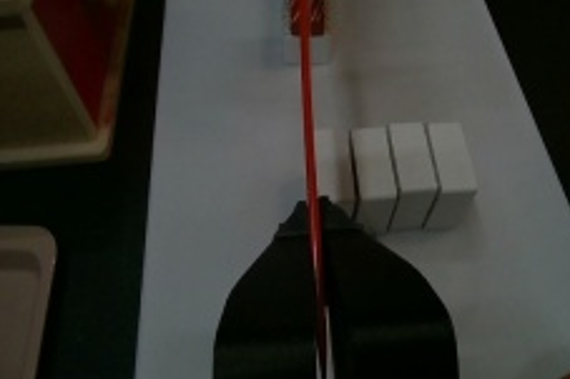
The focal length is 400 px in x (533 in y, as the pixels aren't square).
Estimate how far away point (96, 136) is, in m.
0.27
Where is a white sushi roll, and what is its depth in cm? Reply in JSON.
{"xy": [405, 176], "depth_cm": 21.6}
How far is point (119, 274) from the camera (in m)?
0.24
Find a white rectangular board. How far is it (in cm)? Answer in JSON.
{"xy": [232, 141], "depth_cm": 27.3}
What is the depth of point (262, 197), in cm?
25.6
